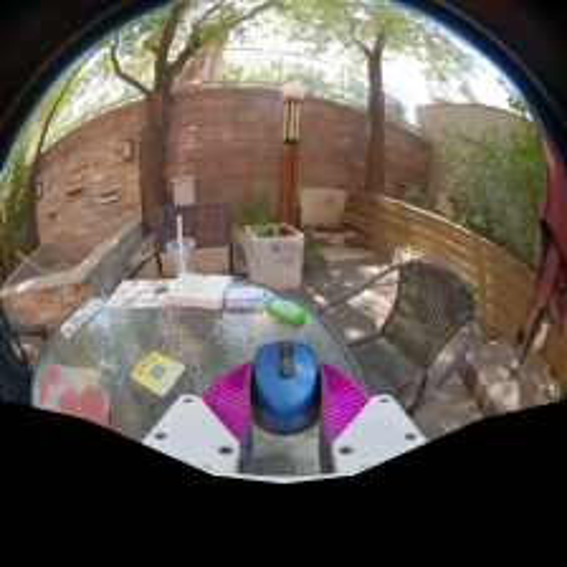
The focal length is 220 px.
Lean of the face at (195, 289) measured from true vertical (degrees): 88°
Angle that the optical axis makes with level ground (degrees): 30°
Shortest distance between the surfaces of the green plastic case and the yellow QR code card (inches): 9 inches
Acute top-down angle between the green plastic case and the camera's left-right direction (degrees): 16°
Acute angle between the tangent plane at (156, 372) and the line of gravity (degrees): 90°
